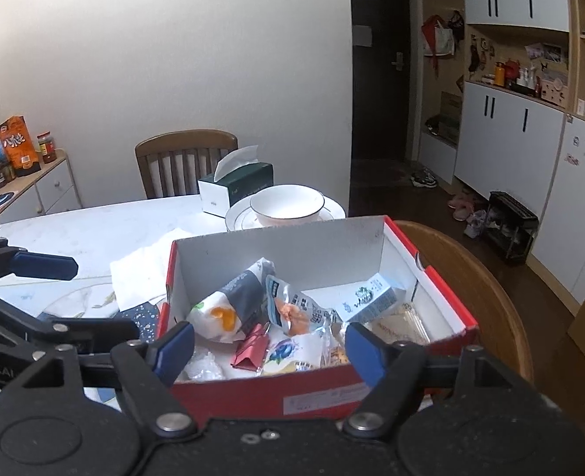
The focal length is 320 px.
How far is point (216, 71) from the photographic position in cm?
116.8

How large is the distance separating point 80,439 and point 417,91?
3.27 metres

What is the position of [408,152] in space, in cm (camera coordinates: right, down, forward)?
(118.3, -87.7, 311.0)

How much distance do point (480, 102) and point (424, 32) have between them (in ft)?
3.18

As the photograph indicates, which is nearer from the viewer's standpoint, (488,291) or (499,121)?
(488,291)

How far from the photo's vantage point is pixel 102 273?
500mm

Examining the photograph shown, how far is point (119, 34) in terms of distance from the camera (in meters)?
1.00

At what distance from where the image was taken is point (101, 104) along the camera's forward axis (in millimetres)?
1134

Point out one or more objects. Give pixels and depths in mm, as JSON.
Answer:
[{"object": "tissue box", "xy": [234, 186], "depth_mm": 624}, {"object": "white napkin", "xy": [143, 271], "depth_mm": 498}, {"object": "pink binder clip", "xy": [252, 348], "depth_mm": 345}, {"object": "red shoebox", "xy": [322, 395], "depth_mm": 246}, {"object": "bowl", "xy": [285, 209], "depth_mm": 539}, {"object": "small blue-white carton", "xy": [370, 298], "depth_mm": 373}]

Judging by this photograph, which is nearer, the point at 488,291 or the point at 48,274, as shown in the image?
the point at 48,274

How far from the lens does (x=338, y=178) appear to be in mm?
1500

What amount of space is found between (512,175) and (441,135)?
96.3 centimetres

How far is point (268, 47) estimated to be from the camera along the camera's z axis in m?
1.15

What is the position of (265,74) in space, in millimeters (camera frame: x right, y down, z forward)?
(-101, -665, 1208)

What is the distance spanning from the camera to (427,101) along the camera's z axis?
8.832ft

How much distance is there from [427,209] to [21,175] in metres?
2.52

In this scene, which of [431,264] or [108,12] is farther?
[108,12]

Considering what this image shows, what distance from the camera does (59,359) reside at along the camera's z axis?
0.07 m
